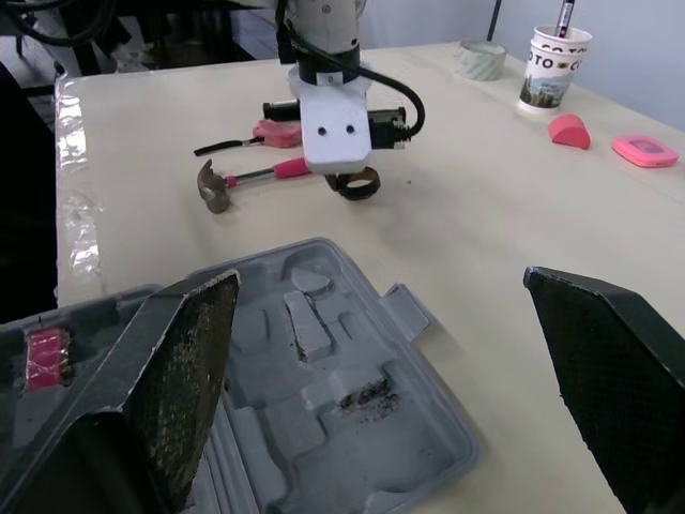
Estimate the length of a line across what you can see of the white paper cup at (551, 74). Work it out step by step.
Physical size ≈ 7.9 cm
Endpoints: (542, 113), (557, 53)
Size in the image = √((557 - 542)² + (113 - 53)²) = 62 px
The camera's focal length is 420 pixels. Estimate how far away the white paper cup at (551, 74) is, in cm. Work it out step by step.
Distance from the camera = focal length · physical size / size in the image = 420 · 7.9 / 62 = 53.5 cm
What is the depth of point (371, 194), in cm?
39.8
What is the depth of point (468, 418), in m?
0.245
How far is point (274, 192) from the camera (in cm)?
41.0
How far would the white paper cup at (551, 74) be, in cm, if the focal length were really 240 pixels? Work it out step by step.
Distance from the camera = focal length · physical size / size in the image = 240 · 7.9 / 62 = 30.6 cm
